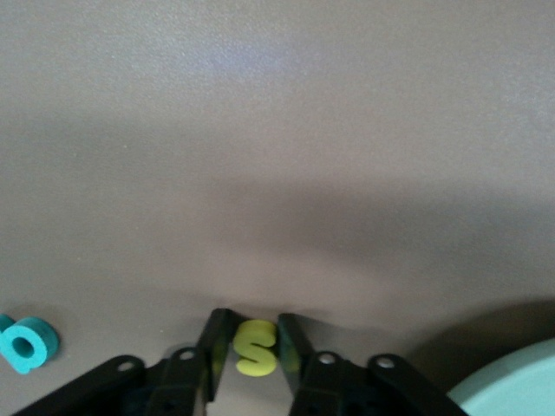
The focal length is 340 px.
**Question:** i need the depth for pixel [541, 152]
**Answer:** 12.9 cm

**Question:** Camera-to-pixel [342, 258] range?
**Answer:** 14.6 cm

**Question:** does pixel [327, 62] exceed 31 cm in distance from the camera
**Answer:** No

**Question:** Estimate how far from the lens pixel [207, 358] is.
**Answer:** 12.5 cm

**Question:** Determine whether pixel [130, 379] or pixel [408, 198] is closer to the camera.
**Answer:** Pixel [130, 379]

